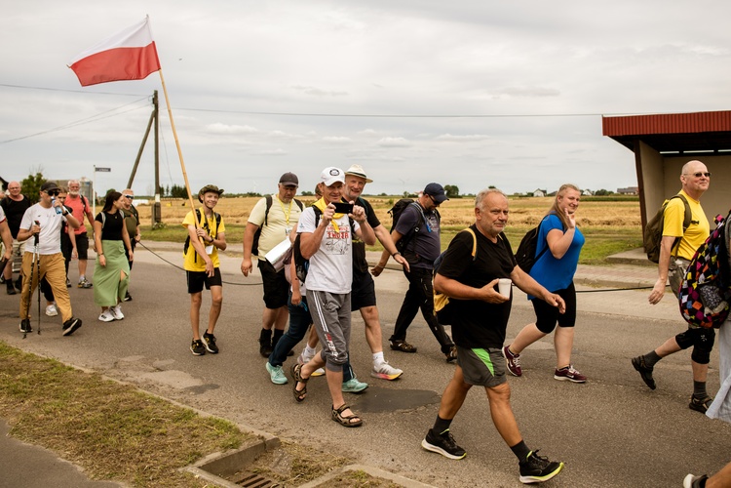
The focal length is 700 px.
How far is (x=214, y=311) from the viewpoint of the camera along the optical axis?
7.62m

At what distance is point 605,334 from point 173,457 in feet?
18.9

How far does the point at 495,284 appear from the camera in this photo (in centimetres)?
421

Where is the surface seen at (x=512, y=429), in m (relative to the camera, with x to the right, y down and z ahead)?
(0.87, 1.10, 4.16)

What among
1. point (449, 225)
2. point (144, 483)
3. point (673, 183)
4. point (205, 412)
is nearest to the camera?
point (144, 483)

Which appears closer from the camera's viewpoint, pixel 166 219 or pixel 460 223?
pixel 460 223

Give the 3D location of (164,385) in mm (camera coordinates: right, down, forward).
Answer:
(-1836, 1285, 6410)

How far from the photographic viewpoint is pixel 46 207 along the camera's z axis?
8.92 meters

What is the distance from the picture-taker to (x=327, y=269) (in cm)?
536

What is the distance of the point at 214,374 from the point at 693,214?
4.51 meters

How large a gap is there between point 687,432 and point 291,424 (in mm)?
2868

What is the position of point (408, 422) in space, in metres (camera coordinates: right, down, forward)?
(0.33, 1.35, 5.32)

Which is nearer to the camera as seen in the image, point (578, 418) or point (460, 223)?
point (578, 418)

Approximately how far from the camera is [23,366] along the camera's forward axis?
672cm

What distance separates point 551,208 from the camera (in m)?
6.12

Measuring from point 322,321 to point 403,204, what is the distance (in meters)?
2.47

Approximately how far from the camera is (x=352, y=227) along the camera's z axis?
565 cm

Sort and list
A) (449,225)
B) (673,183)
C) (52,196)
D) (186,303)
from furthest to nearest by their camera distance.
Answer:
(449,225) > (673,183) > (186,303) > (52,196)

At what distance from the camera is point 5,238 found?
8.97m

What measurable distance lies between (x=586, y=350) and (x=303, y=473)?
4320mm

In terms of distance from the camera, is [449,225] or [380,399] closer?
[380,399]

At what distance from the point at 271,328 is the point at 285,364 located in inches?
19.1

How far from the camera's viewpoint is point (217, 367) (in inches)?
278
